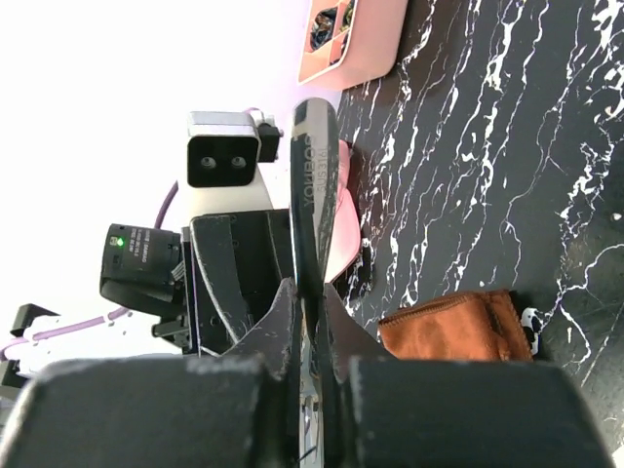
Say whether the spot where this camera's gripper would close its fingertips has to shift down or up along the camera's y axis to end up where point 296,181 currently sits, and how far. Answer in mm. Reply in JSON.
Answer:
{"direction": "up", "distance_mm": 39}

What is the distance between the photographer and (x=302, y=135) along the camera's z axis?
0.132 metres

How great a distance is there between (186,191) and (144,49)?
0.574 meters

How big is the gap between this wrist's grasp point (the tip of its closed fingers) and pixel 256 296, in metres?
0.084

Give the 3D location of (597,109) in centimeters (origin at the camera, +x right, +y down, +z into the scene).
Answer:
(20.6, -9.4, 27.6)

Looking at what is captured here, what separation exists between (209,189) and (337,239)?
375 millimetres

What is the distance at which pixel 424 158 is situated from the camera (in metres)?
0.464

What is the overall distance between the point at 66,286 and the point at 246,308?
72.9 centimetres

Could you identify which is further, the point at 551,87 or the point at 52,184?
the point at 52,184

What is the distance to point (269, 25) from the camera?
712 millimetres

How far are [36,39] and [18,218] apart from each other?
0.310 m

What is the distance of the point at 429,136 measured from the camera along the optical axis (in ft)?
1.513

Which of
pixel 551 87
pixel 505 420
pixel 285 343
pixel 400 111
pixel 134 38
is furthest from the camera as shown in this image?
pixel 134 38

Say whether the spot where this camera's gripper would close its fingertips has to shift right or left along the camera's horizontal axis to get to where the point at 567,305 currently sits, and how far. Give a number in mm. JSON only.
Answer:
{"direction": "right", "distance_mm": 188}

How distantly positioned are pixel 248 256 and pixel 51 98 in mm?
643

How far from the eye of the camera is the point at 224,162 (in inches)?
8.97

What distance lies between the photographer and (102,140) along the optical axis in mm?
696

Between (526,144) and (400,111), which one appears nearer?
(526,144)

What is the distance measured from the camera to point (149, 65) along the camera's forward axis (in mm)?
678

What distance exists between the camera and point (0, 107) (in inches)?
24.78

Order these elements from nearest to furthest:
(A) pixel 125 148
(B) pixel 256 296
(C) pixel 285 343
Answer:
(C) pixel 285 343, (B) pixel 256 296, (A) pixel 125 148

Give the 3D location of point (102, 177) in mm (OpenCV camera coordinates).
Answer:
(-403, -114, 716)

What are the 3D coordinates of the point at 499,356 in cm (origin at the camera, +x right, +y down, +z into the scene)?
(14.3, 9.2, 29.4)

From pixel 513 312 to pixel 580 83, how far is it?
0.607 ft

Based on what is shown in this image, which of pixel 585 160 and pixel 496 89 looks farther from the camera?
pixel 496 89

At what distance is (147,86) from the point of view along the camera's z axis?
0.689 meters

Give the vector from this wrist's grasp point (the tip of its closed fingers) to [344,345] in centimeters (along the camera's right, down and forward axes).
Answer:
(0.8, 0.4, -6.6)
